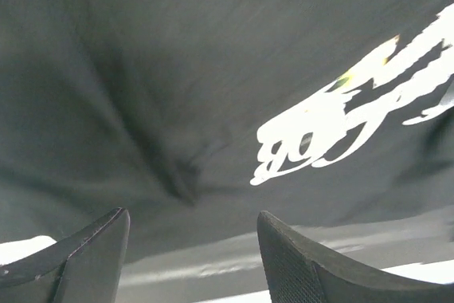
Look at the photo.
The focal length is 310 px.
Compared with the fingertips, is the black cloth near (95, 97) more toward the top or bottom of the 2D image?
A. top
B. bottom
A.
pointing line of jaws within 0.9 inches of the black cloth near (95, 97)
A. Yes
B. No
B.
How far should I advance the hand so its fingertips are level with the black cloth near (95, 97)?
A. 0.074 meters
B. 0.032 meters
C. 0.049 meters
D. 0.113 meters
C.
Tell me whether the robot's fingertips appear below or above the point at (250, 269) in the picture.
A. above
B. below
A.
